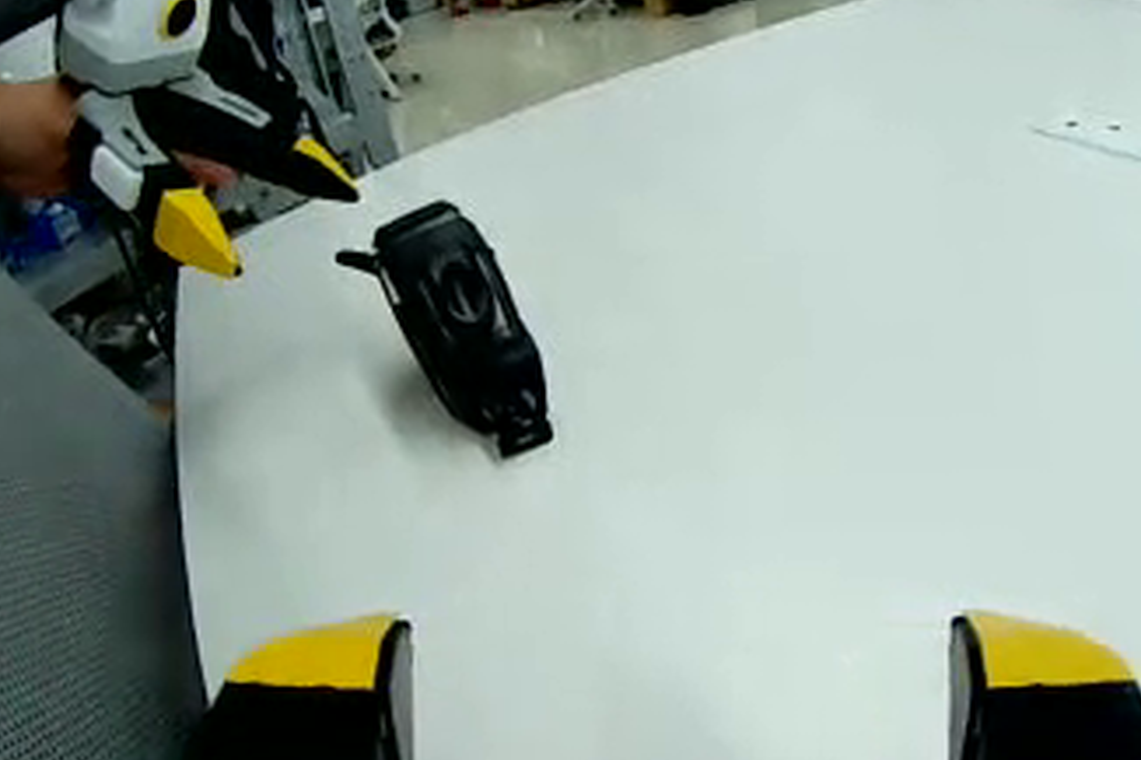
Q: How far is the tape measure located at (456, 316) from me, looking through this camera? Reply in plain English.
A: From where the picture was taken, the tape measure located at (456, 316) is about 28.5 centimeters away.
